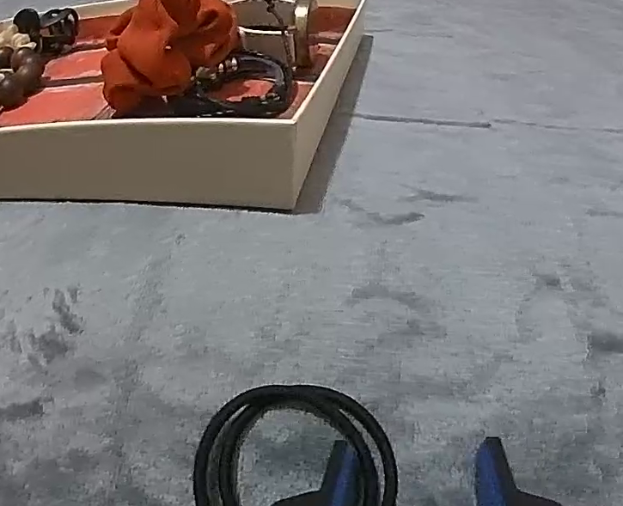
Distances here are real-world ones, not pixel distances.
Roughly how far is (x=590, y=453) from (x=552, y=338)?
0.038 metres

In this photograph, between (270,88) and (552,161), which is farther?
(270,88)

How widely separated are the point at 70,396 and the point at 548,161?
21.1 cm

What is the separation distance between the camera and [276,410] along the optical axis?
0.127 meters

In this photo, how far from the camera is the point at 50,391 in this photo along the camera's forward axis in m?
0.130

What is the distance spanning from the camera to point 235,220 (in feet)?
0.610

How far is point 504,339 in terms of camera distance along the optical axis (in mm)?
140

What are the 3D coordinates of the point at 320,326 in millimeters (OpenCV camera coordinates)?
(3, 20, 148)

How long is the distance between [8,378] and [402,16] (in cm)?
40.9

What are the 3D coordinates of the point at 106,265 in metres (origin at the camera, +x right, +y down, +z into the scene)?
(-0.068, 0.002, 0.168)

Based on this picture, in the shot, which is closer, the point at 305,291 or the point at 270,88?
the point at 305,291

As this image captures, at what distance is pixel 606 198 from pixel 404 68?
0.165 m

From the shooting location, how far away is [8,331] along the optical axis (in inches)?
5.74

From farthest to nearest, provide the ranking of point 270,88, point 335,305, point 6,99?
1. point 6,99
2. point 270,88
3. point 335,305

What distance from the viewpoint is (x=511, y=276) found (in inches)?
6.33

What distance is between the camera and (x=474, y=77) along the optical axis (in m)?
0.309

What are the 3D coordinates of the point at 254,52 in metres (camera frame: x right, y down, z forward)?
(-0.035, -0.113, 0.286)

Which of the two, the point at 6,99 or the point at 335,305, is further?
the point at 6,99

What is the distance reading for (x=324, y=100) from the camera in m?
0.221

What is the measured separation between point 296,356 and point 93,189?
112 millimetres

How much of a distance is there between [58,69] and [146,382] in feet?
1.010

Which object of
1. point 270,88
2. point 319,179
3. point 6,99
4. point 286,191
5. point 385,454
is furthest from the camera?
point 6,99

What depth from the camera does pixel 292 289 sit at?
0.524 ft
